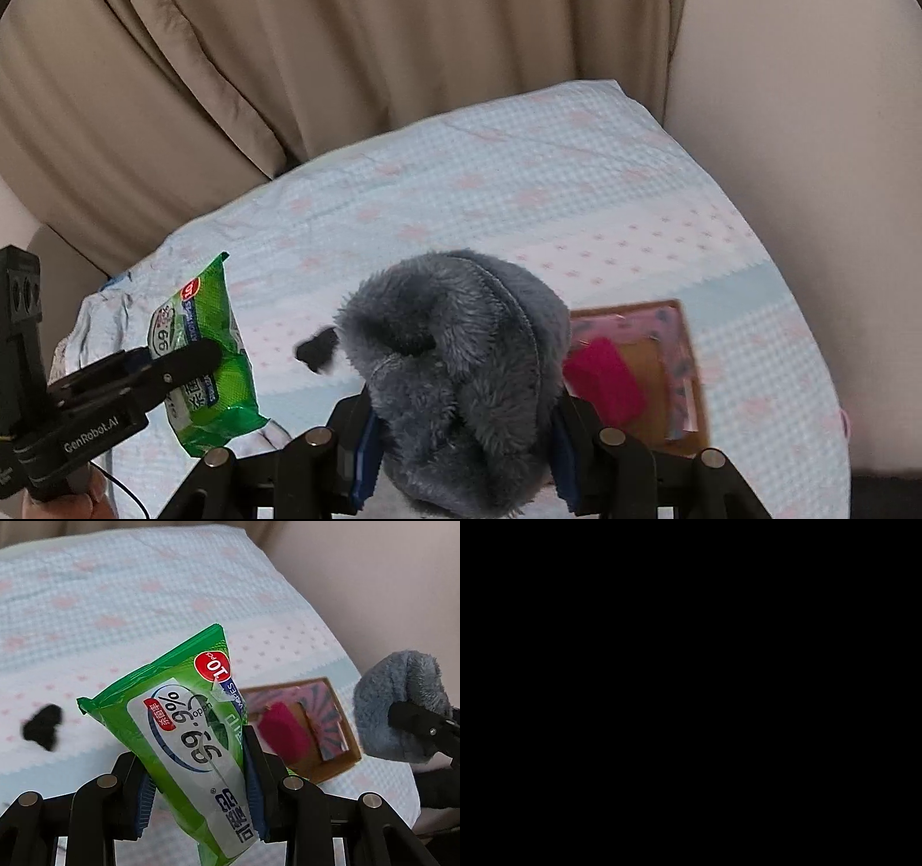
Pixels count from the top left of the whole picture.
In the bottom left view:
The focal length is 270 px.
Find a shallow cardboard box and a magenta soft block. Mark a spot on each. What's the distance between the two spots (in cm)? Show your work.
Shallow cardboard box: pixel (340, 754), depth: about 43.8 cm
Magenta soft block: pixel (283, 732), depth: about 44.0 cm
Offset in the image plane: about 12.8 cm
Depth offset = 44.0 - 43.8 = 0.2 cm
Total distance = sqrt(offset in the image plane^2 + depth offset^2) = sqrt(12.8^2 + 0.2^2) = 12.8 cm
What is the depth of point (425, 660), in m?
0.143
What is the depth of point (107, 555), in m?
0.598
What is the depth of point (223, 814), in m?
0.092
